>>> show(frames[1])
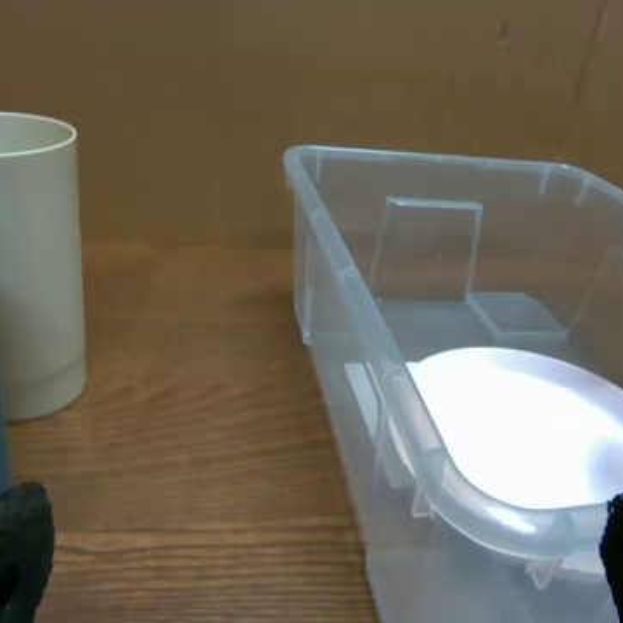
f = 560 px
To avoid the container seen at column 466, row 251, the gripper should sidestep left.
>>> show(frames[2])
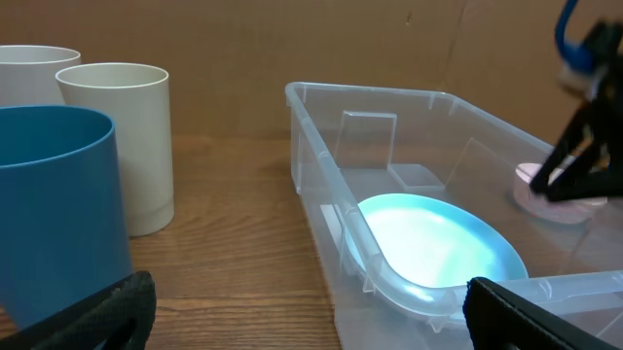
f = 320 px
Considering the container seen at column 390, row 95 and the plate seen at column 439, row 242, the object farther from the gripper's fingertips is the container.
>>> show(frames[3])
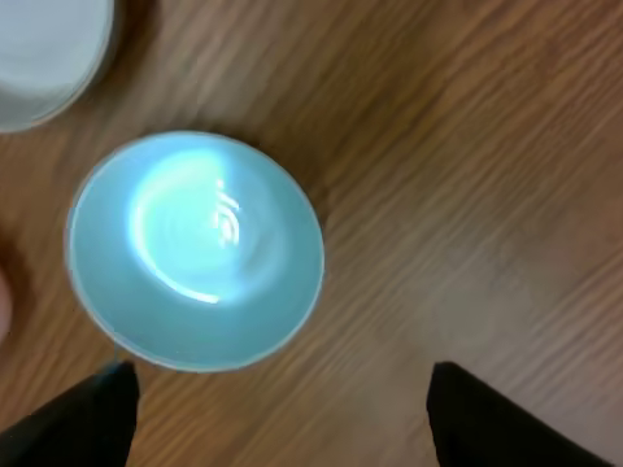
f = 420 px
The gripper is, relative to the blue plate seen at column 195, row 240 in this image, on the right.
